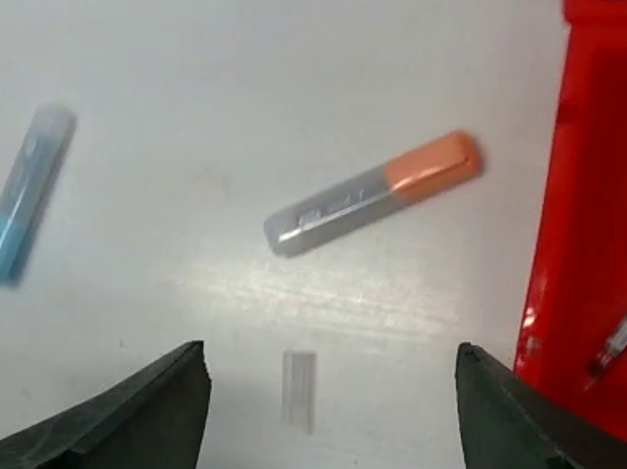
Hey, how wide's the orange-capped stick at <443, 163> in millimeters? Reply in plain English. Looks like 23mm.
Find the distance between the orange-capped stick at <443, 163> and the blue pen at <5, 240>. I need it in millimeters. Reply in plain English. They're about 274mm apart.
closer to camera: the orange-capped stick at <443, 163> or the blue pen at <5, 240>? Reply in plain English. It looks like the orange-capped stick is nearer.
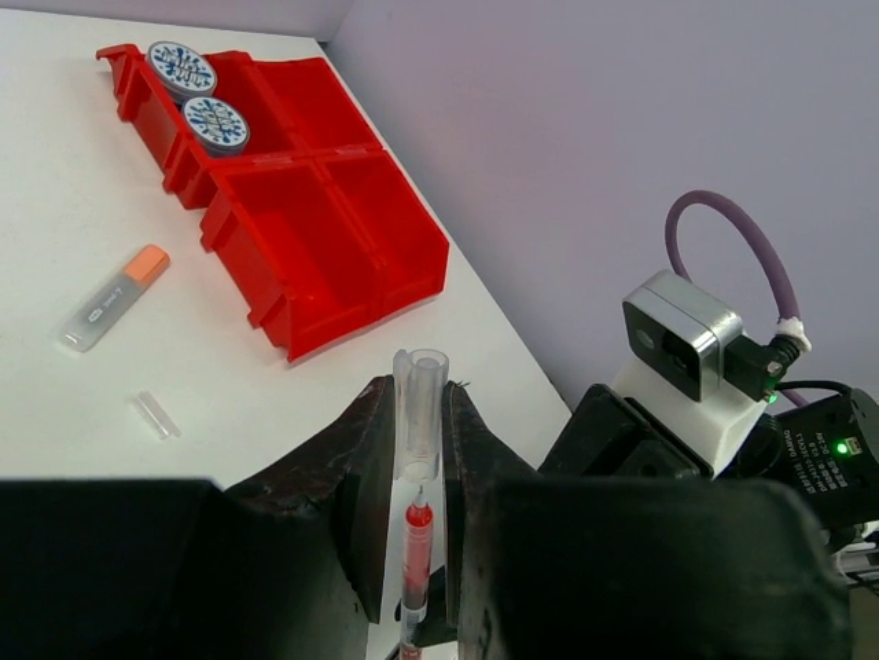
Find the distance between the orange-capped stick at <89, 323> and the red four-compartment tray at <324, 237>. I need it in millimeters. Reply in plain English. They're about 239mm apart.
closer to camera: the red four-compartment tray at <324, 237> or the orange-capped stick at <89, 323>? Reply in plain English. It looks like the orange-capped stick is nearer.
